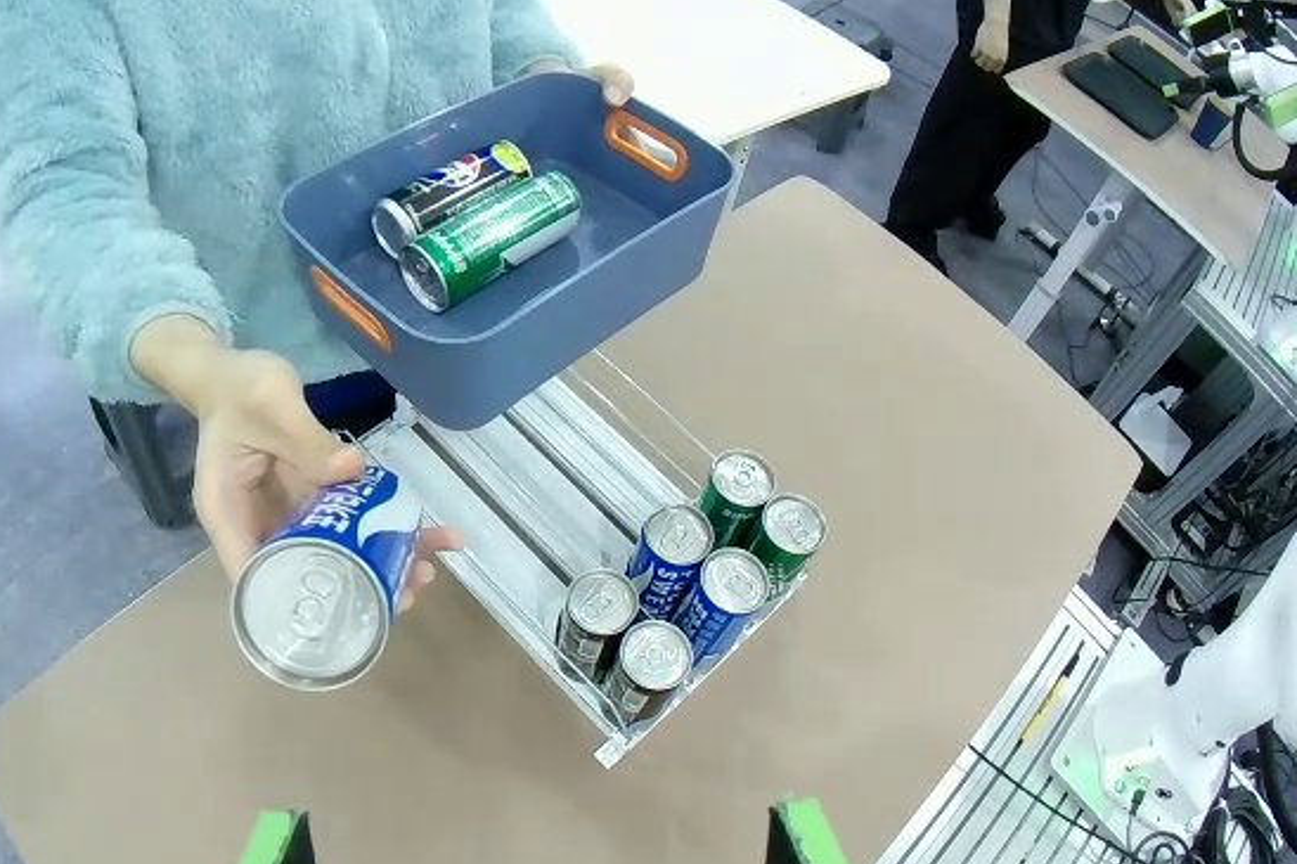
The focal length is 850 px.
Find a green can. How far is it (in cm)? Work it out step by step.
Position in the image: (741, 484)
Endpoints: (704, 490), (760, 508)
Size in pixels = √((760 - 704)² + (508 - 490)²) = 59 px
True size ≈ 4.5 cm
Depth = focal length × true size / size in pixels = 850 × 4.5 / 59 = 64.8 cm
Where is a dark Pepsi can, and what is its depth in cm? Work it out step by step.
Position in the image: (732, 590)
Endpoints: (694, 587), (745, 626)
Size in pixels = √((745 - 694)² + (626 - 587)²) = 64 px
True size ≈ 4.7 cm
Depth = focal length × true size / size in pixels = 850 × 4.7 / 64 = 62.4 cm
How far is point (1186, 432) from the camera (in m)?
1.747
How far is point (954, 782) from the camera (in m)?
0.822
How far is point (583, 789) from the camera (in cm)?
66.5
